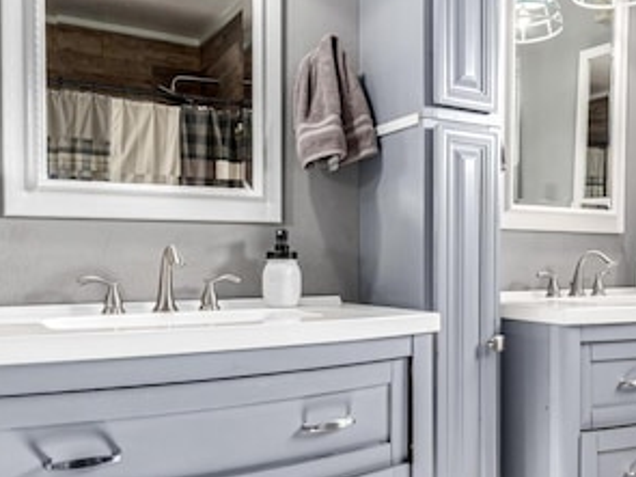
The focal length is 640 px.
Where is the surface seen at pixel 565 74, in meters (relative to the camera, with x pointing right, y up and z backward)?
(0.86, 0.56, -2.14)

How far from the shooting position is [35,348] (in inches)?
35.9

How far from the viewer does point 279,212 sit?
66.7 inches

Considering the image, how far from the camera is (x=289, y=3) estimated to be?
5.72 ft

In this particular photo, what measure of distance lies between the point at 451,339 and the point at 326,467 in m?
0.56

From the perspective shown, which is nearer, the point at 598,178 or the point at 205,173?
the point at 205,173

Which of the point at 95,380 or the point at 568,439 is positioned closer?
the point at 95,380

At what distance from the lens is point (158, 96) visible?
5.26 ft

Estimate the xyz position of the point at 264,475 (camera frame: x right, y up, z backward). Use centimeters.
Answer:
(-8, -39, -105)

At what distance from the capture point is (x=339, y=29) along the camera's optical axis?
5.91ft

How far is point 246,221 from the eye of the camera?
1.66 meters

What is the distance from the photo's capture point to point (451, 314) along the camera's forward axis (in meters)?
1.54

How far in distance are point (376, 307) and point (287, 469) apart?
0.60m

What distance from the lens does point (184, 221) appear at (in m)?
1.60

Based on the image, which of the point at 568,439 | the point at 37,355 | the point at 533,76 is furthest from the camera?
the point at 533,76

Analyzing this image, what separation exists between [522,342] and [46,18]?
1.37 metres

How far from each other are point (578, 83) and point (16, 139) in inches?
68.7

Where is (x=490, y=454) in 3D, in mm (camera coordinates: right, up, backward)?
(454, -564, -1613)

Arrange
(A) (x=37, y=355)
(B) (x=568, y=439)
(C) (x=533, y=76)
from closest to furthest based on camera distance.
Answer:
1. (A) (x=37, y=355)
2. (B) (x=568, y=439)
3. (C) (x=533, y=76)

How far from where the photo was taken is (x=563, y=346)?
1.49m

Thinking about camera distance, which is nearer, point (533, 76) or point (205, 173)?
point (205, 173)

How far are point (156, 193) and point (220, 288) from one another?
279 mm

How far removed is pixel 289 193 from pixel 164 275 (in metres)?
0.42
